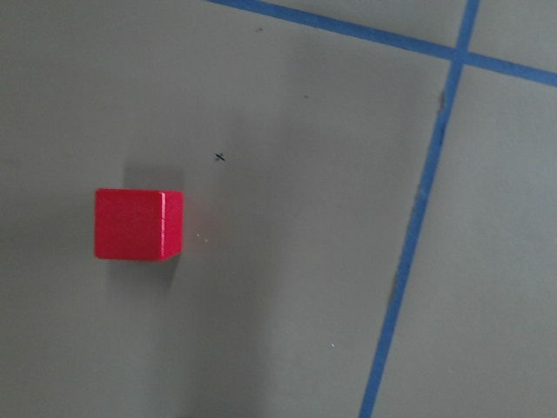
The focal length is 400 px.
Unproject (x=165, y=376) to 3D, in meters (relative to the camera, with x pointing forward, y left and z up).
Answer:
(0.335, 0.095, -0.141)

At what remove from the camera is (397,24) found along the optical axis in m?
0.320

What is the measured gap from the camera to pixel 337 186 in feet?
1.066

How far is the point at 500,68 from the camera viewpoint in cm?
31.7

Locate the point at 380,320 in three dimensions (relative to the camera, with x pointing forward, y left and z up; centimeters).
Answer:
(32.7, -8.2, -9.1)

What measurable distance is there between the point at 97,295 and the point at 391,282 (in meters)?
0.243

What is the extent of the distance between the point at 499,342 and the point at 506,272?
0.058 metres

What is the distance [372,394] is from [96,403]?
0.231 metres

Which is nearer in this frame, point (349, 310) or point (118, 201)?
point (118, 201)

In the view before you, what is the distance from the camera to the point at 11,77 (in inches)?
13.03

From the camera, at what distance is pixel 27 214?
335 mm

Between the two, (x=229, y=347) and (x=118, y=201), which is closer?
(x=118, y=201)

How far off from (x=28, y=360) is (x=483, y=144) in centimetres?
41.5

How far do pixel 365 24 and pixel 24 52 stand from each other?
0.917 ft

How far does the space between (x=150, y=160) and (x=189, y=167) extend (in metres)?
0.033

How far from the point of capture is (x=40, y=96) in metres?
0.331

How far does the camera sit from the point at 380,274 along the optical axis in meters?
0.326

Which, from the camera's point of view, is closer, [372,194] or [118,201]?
[118,201]

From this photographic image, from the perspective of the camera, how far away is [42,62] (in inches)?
12.99

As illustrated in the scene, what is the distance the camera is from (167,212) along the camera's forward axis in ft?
0.954

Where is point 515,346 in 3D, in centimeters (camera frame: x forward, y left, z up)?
(32.4, -19.1, -11.2)
